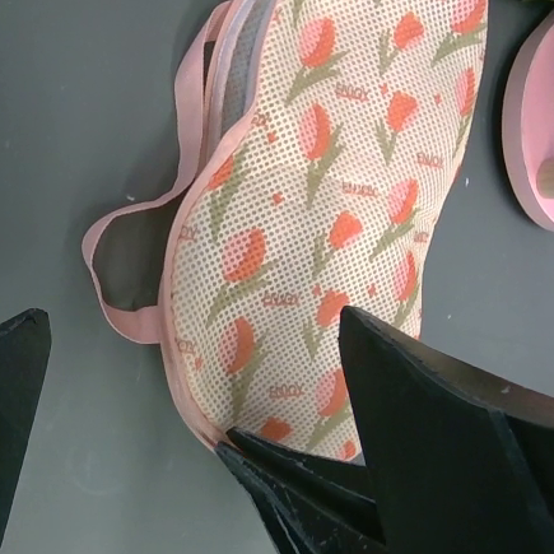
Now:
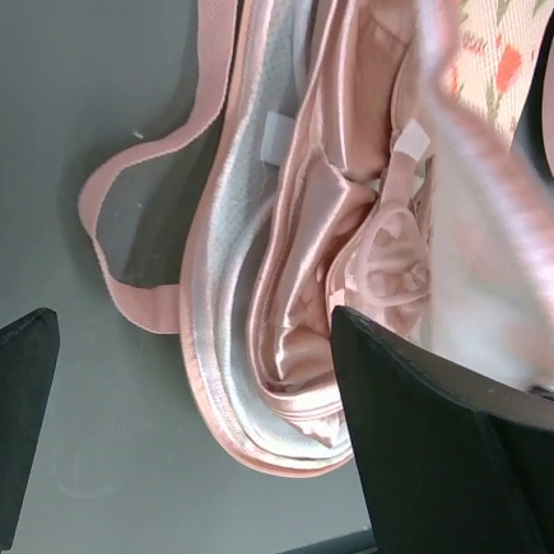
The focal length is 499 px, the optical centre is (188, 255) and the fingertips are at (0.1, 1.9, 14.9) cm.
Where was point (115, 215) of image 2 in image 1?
[112, 256]
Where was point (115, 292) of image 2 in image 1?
[107, 312]
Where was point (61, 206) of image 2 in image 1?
[68, 250]
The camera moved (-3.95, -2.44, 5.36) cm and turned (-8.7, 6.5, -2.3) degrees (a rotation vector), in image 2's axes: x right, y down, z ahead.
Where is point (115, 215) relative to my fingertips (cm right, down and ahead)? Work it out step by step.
In image 1: (112, 256)
Lens distortion: small
Without the rotation = (112, 256) rotated by (8.7, -6.5, 2.3) degrees = (53, 174)
Parallax in x = 53 - 115 = -62 px
Pixels from centre = 53 - 188 = -135 px
Depth = (focal length * move right - pixels from centre * move ahead) / parallax = (499 * (-3.95) - (-135) * 5.36) / (-62) = (-1971.05 - (-723.6)) / (-62) = -1247.45 / (-62) = 20.1 cm
Right of the camera = (x - centre x) * depth / focal length = (115 - 188) * 20.1 / 499 = -2.9 cm
Down from the camera = (y - centre y) * depth / focal length = (215 - 255) * 20.1 / 499 = -1.6 cm
Offset = (right, down, depth) - fingertips = (-2.9, -1.6, 20.1) - (0.1, 1.9, 14.9) = (-3.0, -3.5, 5.2) cm
Between the fingers? no
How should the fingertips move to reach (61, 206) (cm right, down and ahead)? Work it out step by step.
In image 1: (68, 250)
Lens distortion: small
Without the rotation = (68, 250) rotated by (8.7, -6.5, 2.3) degrees = (6, 166)
Parallax in x = 6 - 61 = -55 px
Pixels from centre = 6 - 188 = -182 px
Depth = (focal length * move right - pixels from centre * move ahead) / parallax = (499 * (-3.95) - (-182) * 5.36) / (-55) = (-1971.05 - (-975.52)) / (-55) = -995.53 / (-55) = 18.1 cm
Right of the camera = (x - centre x) * depth / focal length = (61 - 188) * 18.1 / 499 = -4.6 cm
Down from the camera = (y - centre y) * depth / focal length = (206 - 255) * 18.1 / 499 = -1.8 cm
Offset = (right, down, depth) - fingertips = (-4.6, -1.8, 18.1) - (0.1, 1.9, 14.9) = (-4.7, -3.7, 3.2) cm
Between the fingers? no
